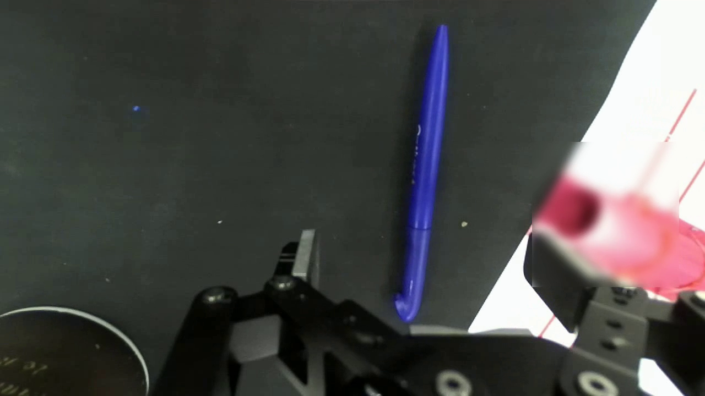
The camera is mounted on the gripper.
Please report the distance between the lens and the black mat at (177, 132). 6.3 in
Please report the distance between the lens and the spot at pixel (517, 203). 7.5 in
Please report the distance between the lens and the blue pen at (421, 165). 6.7 in
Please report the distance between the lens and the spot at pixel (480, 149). 7.1 in
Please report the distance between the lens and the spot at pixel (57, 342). 6.4 in
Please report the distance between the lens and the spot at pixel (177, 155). 6.4 in
